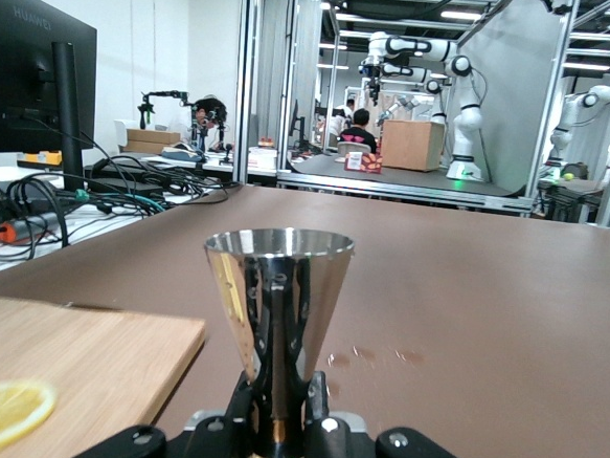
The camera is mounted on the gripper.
Q: Along the viewing direction, how far away is the jigger at (276, 300)? Use centimetres. Leave out the unit.
A: 11.0
Q: Along the viewing direction, how far away is the spot at pixel (120, 335)? Use centimetres. Leave out the unit.
A: 34.0
Q: Along the viewing direction, how far away is the spot at pixel (88, 283)? Use centimetres. Leave out the unit.
A: 48.4
Q: Along the viewing direction, how far away is the spot at pixel (517, 405)? Use centimetres. Leave out the unit.
A: 32.2
Q: Along the viewing direction, how far away is the spot at pixel (517, 422)? Use centimetres. Leave out the unit.
A: 30.0
Q: Along the viewing direction, how far away is the spot at pixel (136, 317)? Use centimetres. Leave out the unit.
A: 37.3
Q: how far away is the spot at pixel (430, 351) from the camera in this shot
Use centimetres. Leave out the unit.
A: 39.7
Q: Along the viewing direction, how far away is the spot at pixel (23, 4)? Use centimetres. Leave out the unit.
A: 83.0
